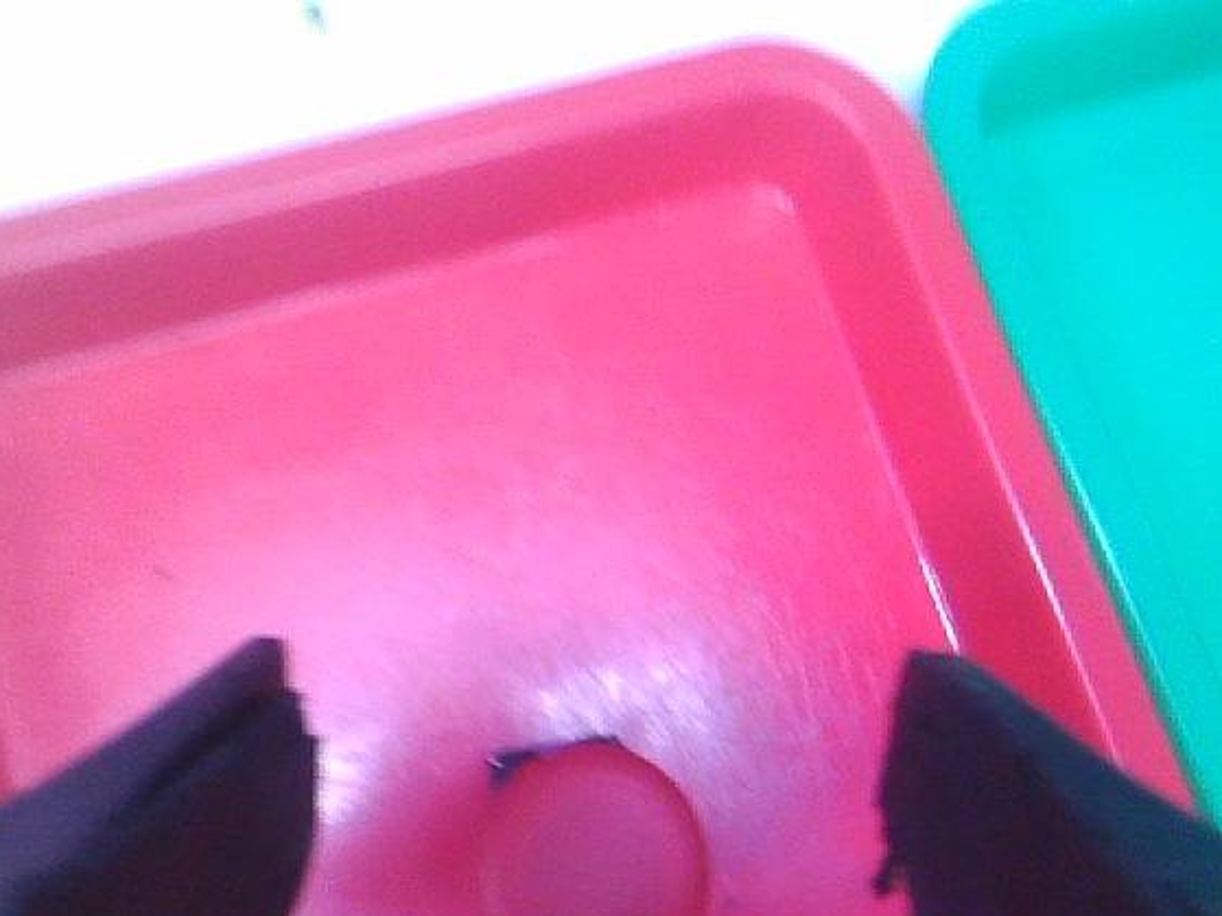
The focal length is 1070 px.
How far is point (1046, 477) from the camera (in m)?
0.24
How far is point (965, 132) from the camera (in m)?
0.26
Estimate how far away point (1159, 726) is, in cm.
22.5
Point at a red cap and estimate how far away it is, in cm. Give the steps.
Location: (593, 864)
Opposite edges: (479, 866), (709, 866)
Apparent size = 709 - 479 = 230 px
Real size ≈ 3.7 cm
Depth = focal length * real size / apparent size = 1070 * 3.7 / 230 = 17.2 cm
